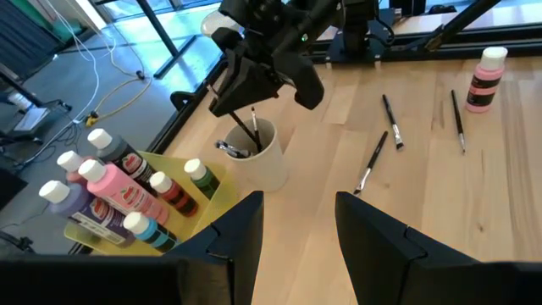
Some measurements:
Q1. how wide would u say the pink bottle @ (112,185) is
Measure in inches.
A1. Probably around 1.8 inches.

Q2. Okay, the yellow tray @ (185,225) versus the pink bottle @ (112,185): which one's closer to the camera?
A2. Going with the pink bottle.

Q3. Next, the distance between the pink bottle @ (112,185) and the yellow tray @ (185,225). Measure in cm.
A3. My estimate is 13.7 centimetres.

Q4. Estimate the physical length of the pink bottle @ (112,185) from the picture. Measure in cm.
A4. About 16.0 centimetres.

